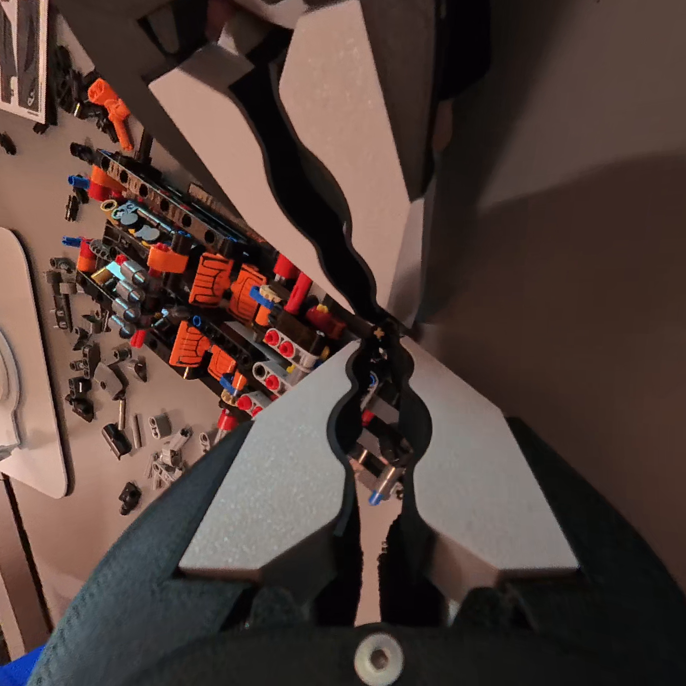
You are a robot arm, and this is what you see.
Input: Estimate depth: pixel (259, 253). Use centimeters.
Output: 19.5
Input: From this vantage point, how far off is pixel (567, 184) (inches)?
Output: 5.0
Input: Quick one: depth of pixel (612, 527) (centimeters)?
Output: 6.2
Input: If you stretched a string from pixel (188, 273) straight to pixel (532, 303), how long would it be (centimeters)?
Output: 14.6
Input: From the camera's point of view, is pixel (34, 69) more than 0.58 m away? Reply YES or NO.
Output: NO.
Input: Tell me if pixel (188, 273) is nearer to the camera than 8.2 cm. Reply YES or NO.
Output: NO.
